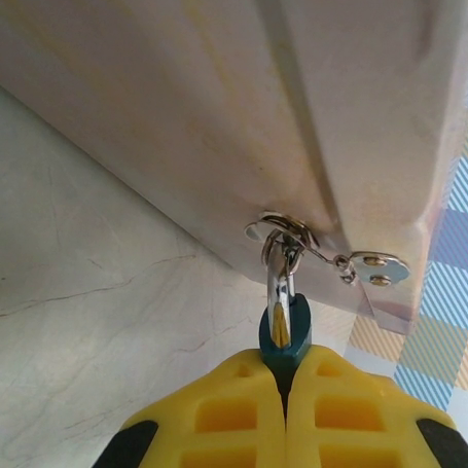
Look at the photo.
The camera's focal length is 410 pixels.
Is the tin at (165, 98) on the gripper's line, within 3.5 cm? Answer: no
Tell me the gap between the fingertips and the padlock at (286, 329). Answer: 0.6 in
